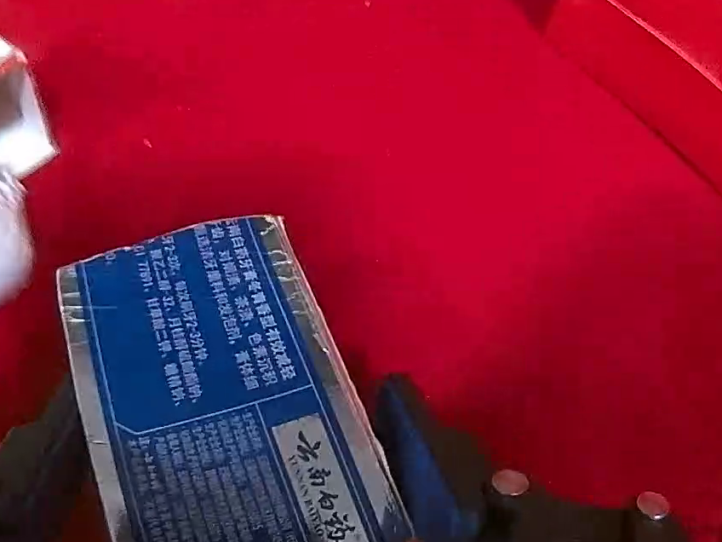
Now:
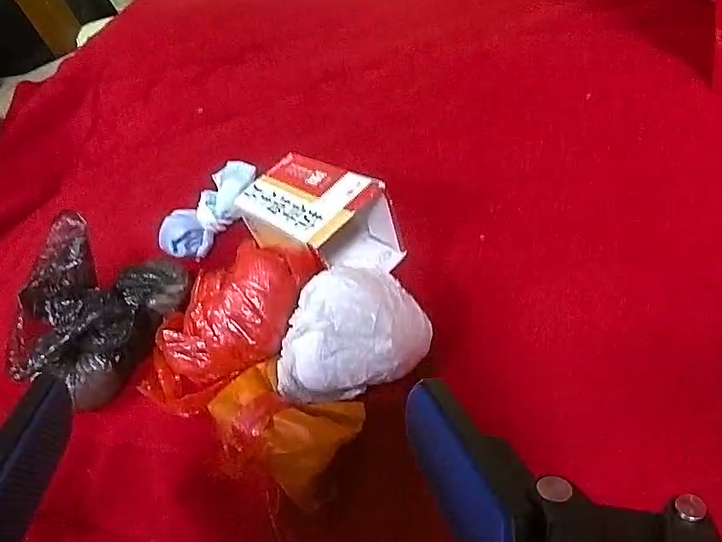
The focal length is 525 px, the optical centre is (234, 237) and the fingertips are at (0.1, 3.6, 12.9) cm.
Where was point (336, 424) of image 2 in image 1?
out of view
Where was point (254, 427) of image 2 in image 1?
out of view
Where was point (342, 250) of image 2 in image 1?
out of view
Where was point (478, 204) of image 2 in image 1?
[168, 105]
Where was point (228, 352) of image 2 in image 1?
out of view
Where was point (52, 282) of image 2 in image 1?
out of view
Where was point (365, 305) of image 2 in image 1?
out of view
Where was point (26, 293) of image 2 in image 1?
out of view
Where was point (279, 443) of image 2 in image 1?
out of view
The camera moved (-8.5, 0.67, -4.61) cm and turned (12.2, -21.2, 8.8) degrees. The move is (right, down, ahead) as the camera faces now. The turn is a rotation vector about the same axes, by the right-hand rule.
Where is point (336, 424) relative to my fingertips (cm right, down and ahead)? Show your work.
Same point in image 1: out of view, so can't triangulate
Estimated depth ≈ 18.9 cm
Right of the camera ≈ 3.9 cm
Down from the camera ≈ 7.2 cm
From the fingertips = (right, down, depth) - fingertips = (3.9, 7.2, 18.9) - (0.1, 3.6, 12.9) = (3.8, 3.6, 6.0) cm
Between the fingers? no
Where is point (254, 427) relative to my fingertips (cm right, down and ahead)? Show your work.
Same point in image 1: out of view, so can't triangulate
Estimated depth ≈ 20.2 cm
Right of the camera ≈ 0.8 cm
Down from the camera ≈ 7.7 cm
From the fingertips = (right, down, depth) - fingertips = (0.8, 7.7, 20.2) - (0.1, 3.6, 12.9) = (0.7, 4.1, 7.3) cm
Between the fingers? no
